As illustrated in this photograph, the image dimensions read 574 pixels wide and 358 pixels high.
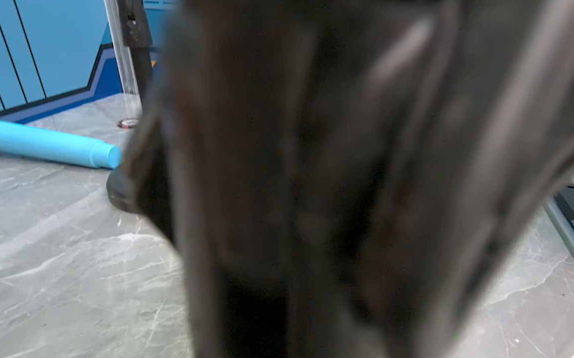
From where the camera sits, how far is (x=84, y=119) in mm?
555

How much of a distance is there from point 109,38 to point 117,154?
1.446 feet

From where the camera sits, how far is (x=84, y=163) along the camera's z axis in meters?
0.397

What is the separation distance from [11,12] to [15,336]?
530mm

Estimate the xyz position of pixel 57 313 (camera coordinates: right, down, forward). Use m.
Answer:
(-0.153, 0.085, 0.217)

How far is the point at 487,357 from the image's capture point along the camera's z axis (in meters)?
0.197

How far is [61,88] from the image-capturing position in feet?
2.089

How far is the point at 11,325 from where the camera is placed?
0.681 feet

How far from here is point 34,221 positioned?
1.005 feet

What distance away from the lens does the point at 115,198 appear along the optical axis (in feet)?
1.080

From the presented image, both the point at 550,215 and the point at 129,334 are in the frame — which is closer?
the point at 129,334

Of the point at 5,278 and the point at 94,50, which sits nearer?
the point at 5,278

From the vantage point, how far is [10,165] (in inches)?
15.86

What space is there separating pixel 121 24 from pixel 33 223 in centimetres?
18.3

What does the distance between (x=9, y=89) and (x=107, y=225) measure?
15.79 inches

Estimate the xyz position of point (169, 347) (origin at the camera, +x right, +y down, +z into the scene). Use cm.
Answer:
(-7.2, 9.7, 19.7)

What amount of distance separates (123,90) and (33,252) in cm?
57.8

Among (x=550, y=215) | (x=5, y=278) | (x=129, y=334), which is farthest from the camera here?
(x=550, y=215)

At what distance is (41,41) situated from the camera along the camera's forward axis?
59.0 centimetres

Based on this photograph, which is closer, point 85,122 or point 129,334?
point 129,334

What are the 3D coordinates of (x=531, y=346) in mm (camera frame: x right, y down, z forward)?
(158, 102, 205)

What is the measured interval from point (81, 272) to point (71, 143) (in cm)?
19.9

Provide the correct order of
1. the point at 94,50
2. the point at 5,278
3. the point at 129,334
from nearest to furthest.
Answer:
the point at 129,334 < the point at 5,278 < the point at 94,50
